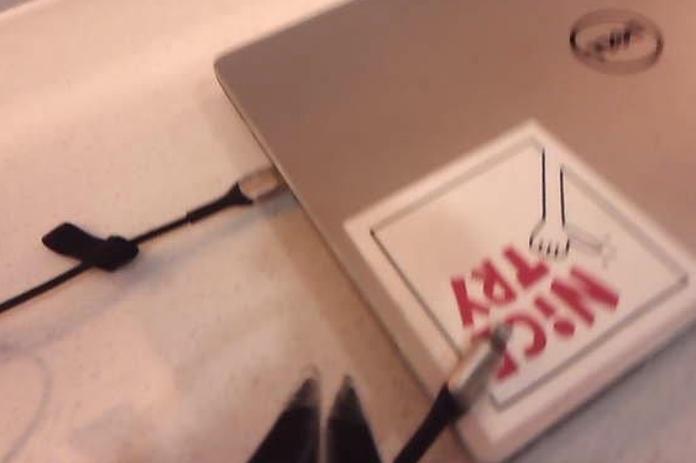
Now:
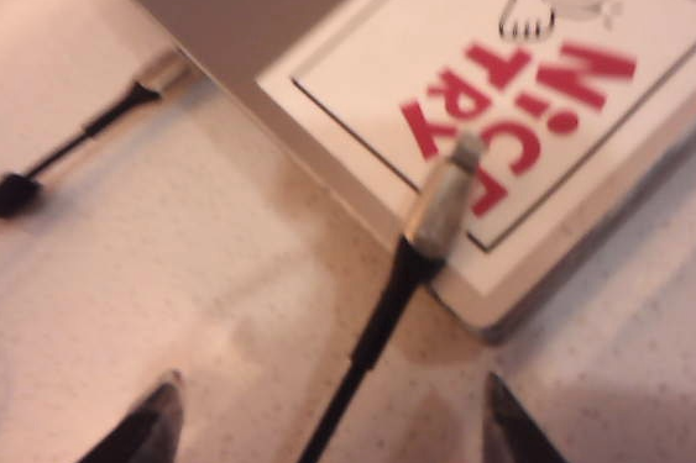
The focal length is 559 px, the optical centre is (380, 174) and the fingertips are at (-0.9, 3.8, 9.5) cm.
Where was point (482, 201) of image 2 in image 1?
[500, 371]
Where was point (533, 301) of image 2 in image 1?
[522, 453]
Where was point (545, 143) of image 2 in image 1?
[550, 340]
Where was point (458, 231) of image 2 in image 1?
[483, 391]
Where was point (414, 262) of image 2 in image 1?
[449, 408]
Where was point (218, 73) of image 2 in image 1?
[313, 208]
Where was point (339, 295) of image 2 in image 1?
[372, 407]
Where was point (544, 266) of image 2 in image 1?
[536, 430]
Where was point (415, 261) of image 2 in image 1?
[450, 407]
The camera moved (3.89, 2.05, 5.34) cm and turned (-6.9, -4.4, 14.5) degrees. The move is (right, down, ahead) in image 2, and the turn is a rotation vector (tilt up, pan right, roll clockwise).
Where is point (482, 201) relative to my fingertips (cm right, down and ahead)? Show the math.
Same point in image 1: (500, 371)
Lens distortion: small
Without the rotation = (500, 371) rotated by (6.9, 4.4, -14.5) degrees = (578, 261)
Shift in x = 578 − 482 = 96 px
Pixels from centre = 578 − 380 = 198 px
Depth = (focal length × move right − pixels from centre × move ahead) ÷ shift = (559 × 3.89 − 198 × 5.34) ÷ 96 = (2174.51 − 1057.32) ÷ 96 = 1117.19 ÷ 96 = 11.6 cm
Right of the camera = (x − centre x) × depth ÷ focal length = (482 − 380) × 11.6 ÷ 559 = 2.1 cm
Down from the camera = (y − centre y) × depth ÷ focal length = (201 − 174) × 11.6 ÷ 559 = 0.6 cm
Offset = (right, down, depth) − fingertips = (2.1, 0.6, 11.6) − (-0.9, 3.8, 9.5) = (3.0, -3.2, 2.1) cm
Would the fingertips close on that exact spot? no
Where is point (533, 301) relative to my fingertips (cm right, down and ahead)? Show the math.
Same point in image 1: (522, 453)
Lens distortion: small
Without the rotation = (522, 453) rotated by (6.9, 4.4, -14.5) degrees = (617, 332)
Shift in x = 617 − 533 = 84 px
Pixels from centre = 617 − 380 = 237 px
Depth = (focal length × move right − pixels from centre × move ahead) ÷ shift = (559 × 3.89 − 237 × 5.34) ÷ 84 = (2174.51 − 1265.58) ÷ 84 = 908.93 ÷ 84 = 10.8 cm
Right of the camera = (x − centre x) × depth ÷ focal length = (533 − 380) × 10.8 ÷ 559 = 3.0 cm
Down from the camera = (y − centre y) × depth ÷ focal length = (301 − 174) × 10.8 ÷ 559 = 2.5 cm
Offset = (right, down, depth) − fingertips = (3.0, 2.5, 10.8) − (-0.9, 3.8, 9.5) = (3.9, -1.3, 1.3) cm
Would the fingertips close on that exact spot? no
